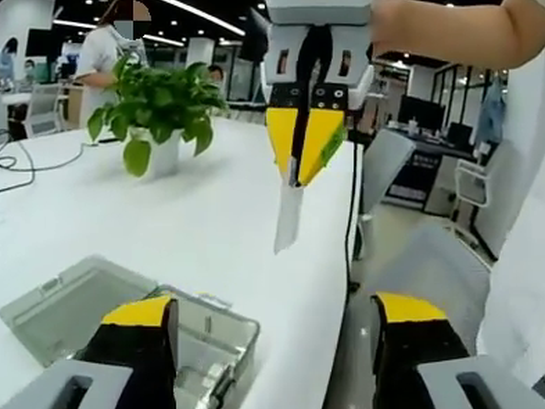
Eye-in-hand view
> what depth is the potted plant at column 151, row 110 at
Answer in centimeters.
61.4 centimeters
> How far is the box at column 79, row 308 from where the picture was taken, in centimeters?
25.2 centimeters
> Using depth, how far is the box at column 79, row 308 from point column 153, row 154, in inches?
19.1 inches
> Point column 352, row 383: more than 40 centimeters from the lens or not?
no
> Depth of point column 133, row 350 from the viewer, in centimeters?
7.1 centimeters
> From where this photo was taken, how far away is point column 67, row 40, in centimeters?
380.7 centimeters
